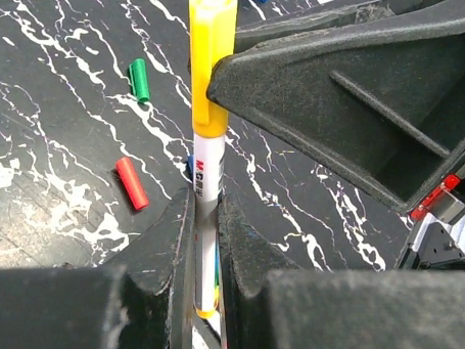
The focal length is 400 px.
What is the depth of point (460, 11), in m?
0.11
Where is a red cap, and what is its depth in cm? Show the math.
Pixel: (129, 176)
Edge pixels: (121, 159), (142, 208)
Span in pixels = √((142 − 121)² + (208 − 159)²) = 53 px
True span ≈ 4.2 cm
Distance from the camera = focal length × true span / span in pixels = 400 × 4.2 / 53 = 31.7 cm
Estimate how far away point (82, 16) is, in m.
0.37
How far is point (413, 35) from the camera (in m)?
0.11
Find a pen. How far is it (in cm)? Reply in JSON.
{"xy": [213, 5], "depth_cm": 10.2}
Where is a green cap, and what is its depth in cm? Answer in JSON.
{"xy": [138, 67], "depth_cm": 37.0}
